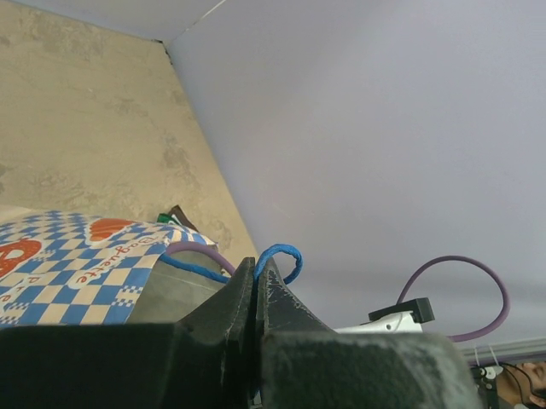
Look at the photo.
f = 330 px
In terms of depth, which comes first from the camera: the point at (414,154) or the point at (236,323)? Tell me briefly.

The point at (236,323) is closer.

Distance between the point at (387,217) and the point at (328,26) please
Tell me briefly.

They're about 0.463 m apart.

Range to the point at (204,135)? Tell me briefly.

The camera is 0.872 m from the point at (204,135).

Which is the more faraway one, the point at (520,165) or the point at (387,217)? Tell me briefly.

Looks like the point at (387,217).

